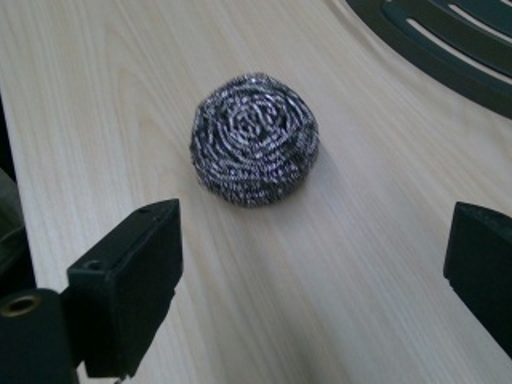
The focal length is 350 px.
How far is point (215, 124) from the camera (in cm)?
15.6
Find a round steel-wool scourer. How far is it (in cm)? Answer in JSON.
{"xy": [255, 140], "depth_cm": 15.3}
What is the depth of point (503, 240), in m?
0.074
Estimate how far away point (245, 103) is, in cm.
16.2
